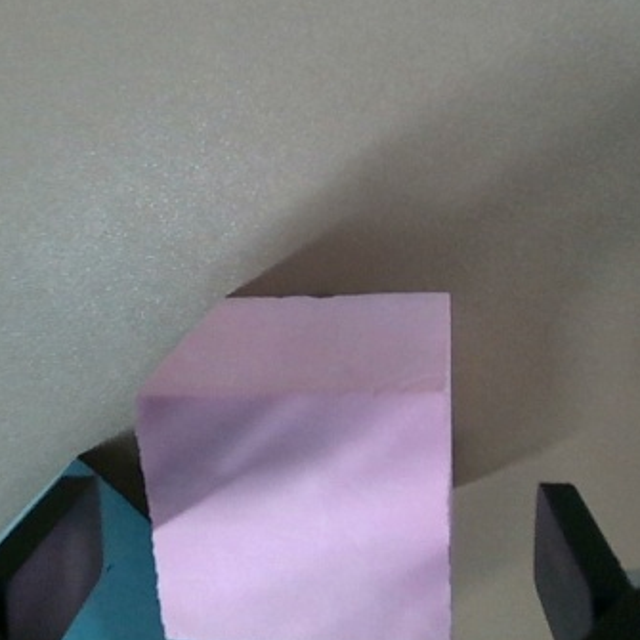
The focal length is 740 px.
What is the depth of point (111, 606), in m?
0.192
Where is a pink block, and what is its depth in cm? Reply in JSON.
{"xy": [297, 419], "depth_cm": 14.2}
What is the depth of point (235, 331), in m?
0.177
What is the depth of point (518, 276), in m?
0.192
